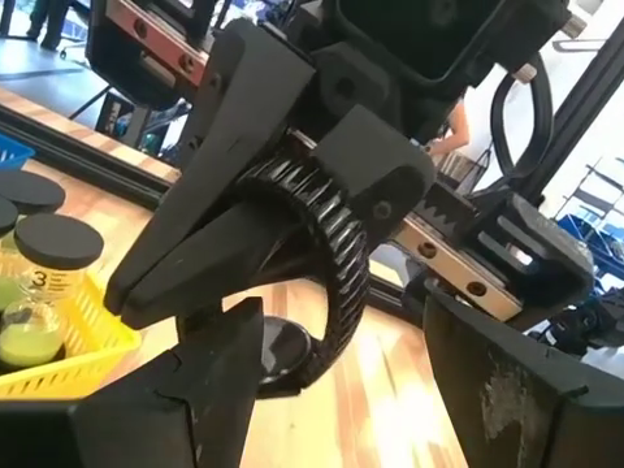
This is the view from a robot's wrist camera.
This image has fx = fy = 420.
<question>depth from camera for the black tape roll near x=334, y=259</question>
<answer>10.2 centimeters</answer>
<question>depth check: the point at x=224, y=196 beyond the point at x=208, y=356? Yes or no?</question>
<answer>yes</answer>
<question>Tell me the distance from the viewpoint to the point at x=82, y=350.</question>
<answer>28.2 centimeters</answer>
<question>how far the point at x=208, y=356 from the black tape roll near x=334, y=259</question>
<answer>4.2 centimeters</answer>
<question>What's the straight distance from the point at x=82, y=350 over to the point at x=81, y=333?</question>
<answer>1.2 centimeters</answer>
